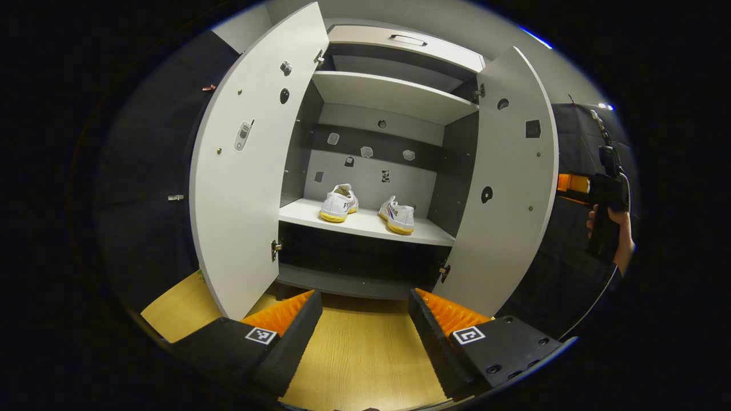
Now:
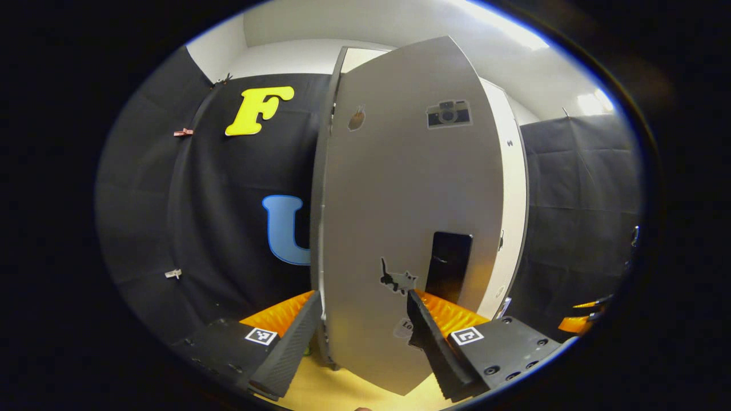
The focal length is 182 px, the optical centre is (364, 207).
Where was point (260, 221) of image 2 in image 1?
hidden
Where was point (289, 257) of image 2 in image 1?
hidden
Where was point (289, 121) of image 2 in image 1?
hidden
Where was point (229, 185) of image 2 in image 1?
hidden
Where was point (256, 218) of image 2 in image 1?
hidden
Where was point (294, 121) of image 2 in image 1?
hidden
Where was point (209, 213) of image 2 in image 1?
hidden
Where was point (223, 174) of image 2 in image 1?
hidden
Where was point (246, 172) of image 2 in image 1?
hidden
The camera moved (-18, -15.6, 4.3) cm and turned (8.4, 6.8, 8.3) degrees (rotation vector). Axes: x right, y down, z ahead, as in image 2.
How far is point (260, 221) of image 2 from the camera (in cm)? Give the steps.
In image 1: hidden, so can't triangulate
Depth ≈ 60.8 cm
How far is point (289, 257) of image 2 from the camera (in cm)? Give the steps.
In image 1: hidden, so can't triangulate
Depth ≈ 62.8 cm
